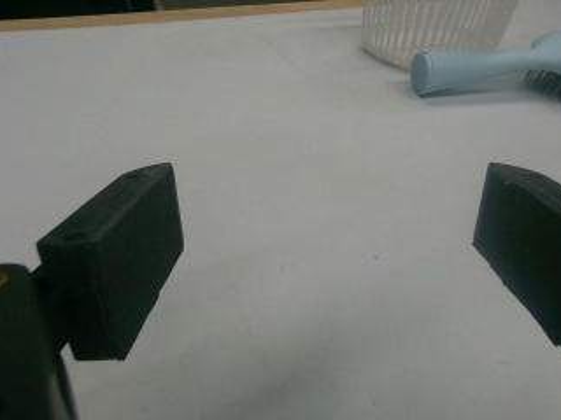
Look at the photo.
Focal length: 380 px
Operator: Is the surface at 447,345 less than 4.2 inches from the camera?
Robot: no
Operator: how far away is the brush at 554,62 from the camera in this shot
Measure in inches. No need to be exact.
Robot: 11 inches
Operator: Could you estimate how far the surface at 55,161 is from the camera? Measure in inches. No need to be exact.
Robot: 8 inches
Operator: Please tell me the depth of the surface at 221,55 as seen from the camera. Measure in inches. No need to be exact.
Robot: 13 inches
